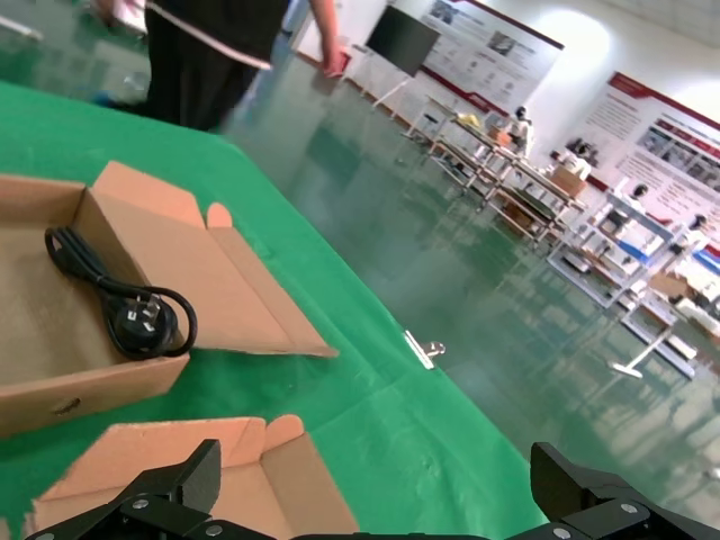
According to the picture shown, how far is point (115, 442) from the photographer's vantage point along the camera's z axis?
0.270 m

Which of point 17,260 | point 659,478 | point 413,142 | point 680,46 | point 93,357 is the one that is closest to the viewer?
point 93,357

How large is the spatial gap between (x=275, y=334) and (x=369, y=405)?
0.137m

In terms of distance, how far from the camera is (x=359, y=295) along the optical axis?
70.4 centimetres

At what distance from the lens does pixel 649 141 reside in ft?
15.782

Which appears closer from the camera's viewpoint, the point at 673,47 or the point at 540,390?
the point at 540,390

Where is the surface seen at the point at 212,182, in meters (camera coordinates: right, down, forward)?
(-0.251, -0.150, 0.735)

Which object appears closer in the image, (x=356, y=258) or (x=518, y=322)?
(x=356, y=258)

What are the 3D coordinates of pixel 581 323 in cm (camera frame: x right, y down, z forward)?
(180.5, 42.2, 362.0)

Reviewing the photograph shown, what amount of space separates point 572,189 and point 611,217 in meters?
0.526

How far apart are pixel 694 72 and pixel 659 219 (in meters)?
1.599

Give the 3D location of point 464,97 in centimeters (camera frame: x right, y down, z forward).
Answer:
(135.5, -233.4, 585.3)

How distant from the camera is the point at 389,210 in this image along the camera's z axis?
12.054 feet

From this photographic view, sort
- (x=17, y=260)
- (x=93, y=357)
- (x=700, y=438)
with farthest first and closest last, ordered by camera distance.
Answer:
(x=700, y=438) → (x=17, y=260) → (x=93, y=357)

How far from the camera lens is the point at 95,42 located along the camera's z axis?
11.133 feet

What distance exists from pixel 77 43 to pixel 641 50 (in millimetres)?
5554

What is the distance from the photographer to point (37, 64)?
2.612 m

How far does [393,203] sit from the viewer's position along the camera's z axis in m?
3.894

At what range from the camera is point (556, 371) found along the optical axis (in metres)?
2.706

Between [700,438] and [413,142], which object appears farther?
[413,142]

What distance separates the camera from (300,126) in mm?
4350

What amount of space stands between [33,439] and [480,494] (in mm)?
428

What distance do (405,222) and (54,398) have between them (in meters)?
3.449
